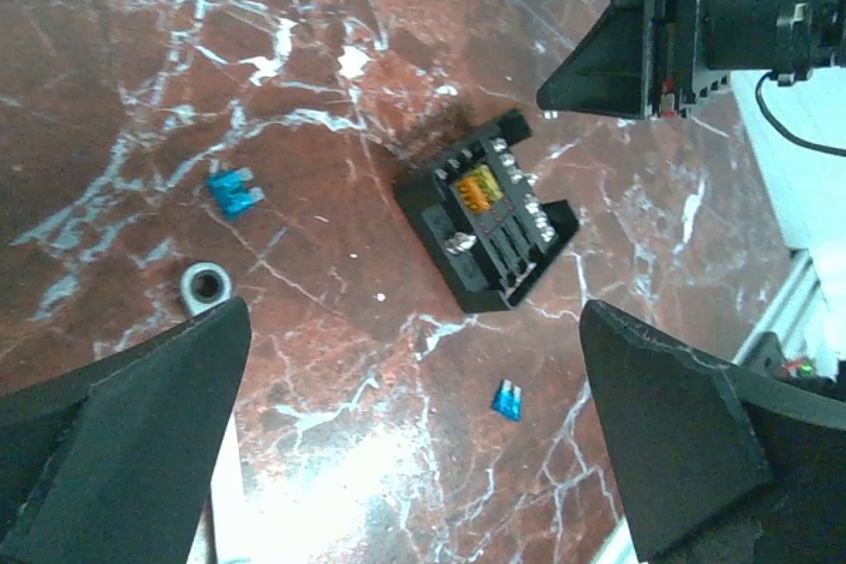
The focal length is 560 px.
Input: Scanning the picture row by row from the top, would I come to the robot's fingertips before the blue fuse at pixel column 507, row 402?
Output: Yes.
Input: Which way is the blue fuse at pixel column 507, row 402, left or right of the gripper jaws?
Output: Right.
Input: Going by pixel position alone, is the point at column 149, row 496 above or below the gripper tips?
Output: Below.
